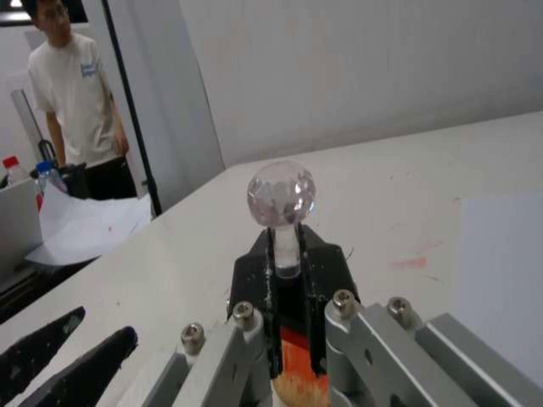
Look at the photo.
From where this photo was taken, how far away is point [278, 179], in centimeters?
Looks like 11.6 centimeters.
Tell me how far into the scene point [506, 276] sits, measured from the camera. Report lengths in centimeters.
I'd say 19.7 centimeters.
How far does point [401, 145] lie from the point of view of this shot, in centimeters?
It's about 46.9 centimeters away.
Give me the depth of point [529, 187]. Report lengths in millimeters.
About 270 millimeters.
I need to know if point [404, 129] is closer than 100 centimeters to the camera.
yes
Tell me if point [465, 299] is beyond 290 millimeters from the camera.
no
